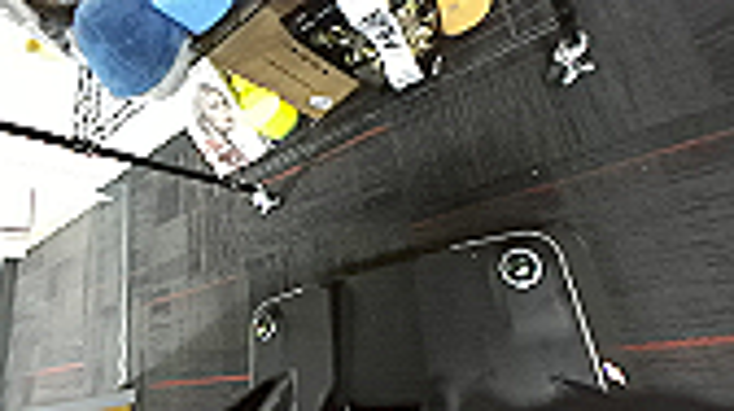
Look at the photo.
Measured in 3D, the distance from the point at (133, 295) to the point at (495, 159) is 1652 mm.
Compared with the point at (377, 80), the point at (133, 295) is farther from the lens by 936 mm.
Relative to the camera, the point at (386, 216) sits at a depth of 1016 mm.
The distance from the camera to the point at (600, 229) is 732 mm.
